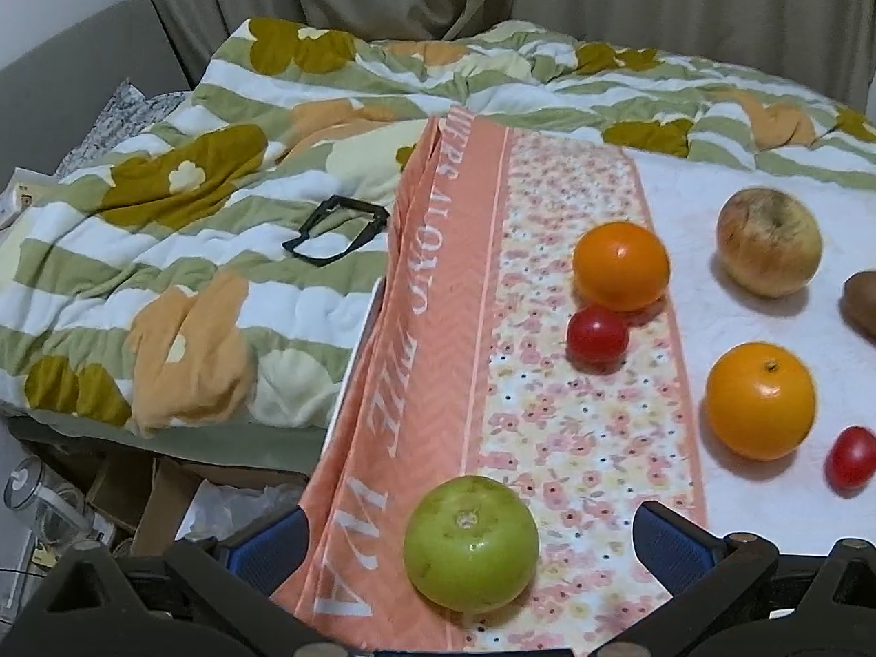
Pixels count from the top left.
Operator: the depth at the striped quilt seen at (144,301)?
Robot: Approx. 632 millimetres.
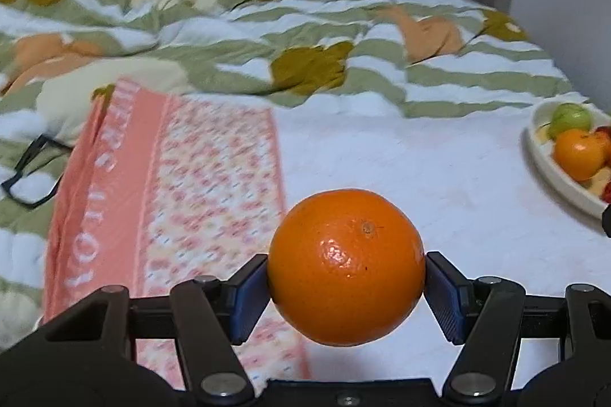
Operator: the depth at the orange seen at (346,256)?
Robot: Approx. 124 millimetres.
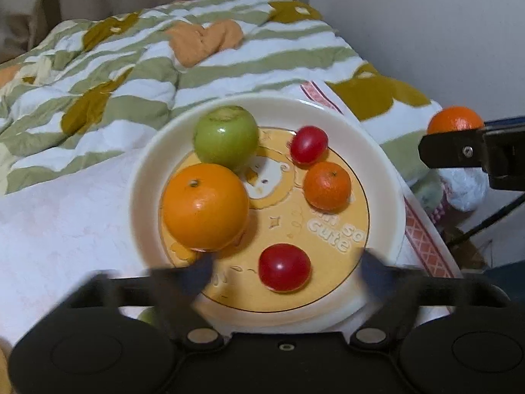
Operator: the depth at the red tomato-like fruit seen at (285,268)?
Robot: Approx. 166 millimetres.
